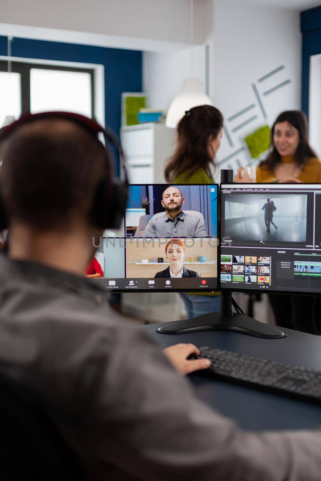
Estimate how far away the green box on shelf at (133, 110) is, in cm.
519.9
